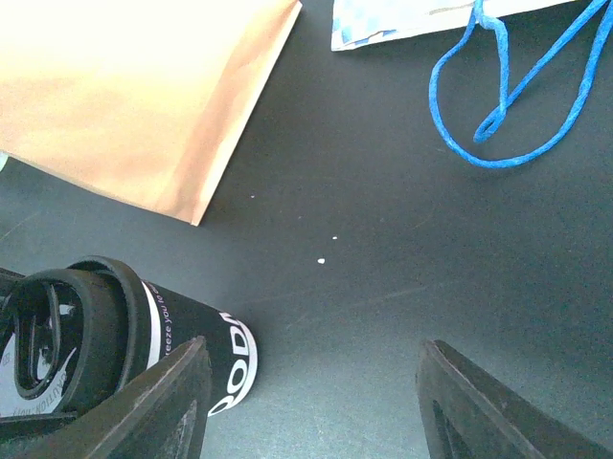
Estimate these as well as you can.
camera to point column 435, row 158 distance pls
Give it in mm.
230
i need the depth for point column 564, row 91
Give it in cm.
20.5
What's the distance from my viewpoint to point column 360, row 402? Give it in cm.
21.0
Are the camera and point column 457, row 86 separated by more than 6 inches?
yes
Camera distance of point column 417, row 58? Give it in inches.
10.1
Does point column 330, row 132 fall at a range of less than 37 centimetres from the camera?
yes
